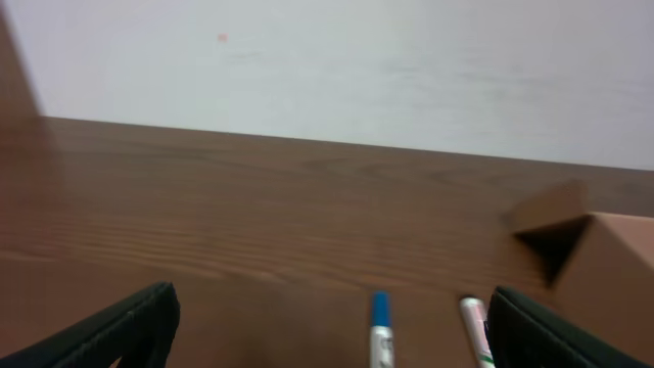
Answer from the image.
> Along the gripper's pointing direction, how far is the fingertip plane from the box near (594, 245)?
A) 22.9cm
B) 16.1cm
B)
> Along the gripper's pointing direction, how far is the fingertip plane from the blue marker near (380, 330)?
A) 21.3cm
B) 11.8cm
C) 6.5cm
D) 3.6cm
B)
> Tell me the up/down offset of the blue marker near (380, 330) relative to the end effector's line of sight in the wrist image.
A) up: 15.2cm
B) down: 15.2cm
B)
> Please say if the box is on the left or right of the tool.
A) right
B) left
A)
